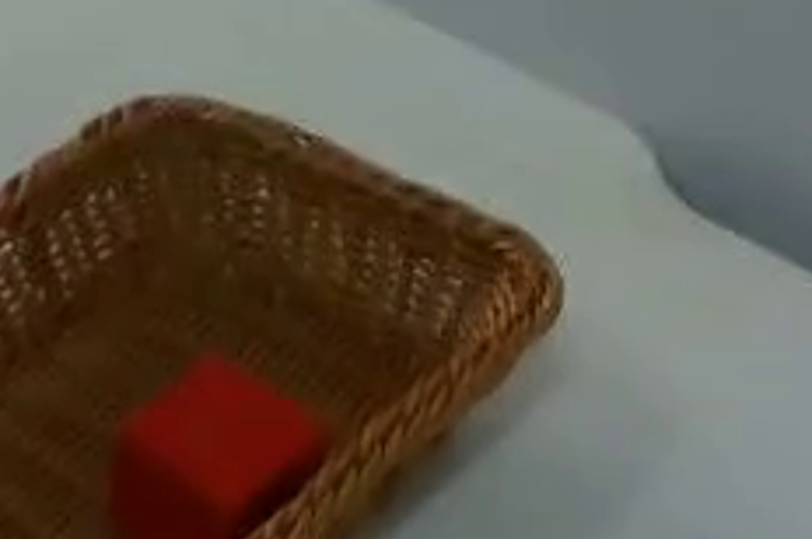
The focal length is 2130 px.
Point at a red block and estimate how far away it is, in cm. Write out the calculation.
Position in the image: (208, 460)
Endpoints: (123, 533), (280, 394)
Size in pixels = √((280 - 123)² + (533 - 394)²) = 210 px
Real size ≈ 6.9 cm
Depth = focal length × real size / size in pixels = 2130 × 6.9 / 210 = 70.0 cm
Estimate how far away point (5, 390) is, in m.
0.751
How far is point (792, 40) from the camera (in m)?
0.797
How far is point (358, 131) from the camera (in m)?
0.872
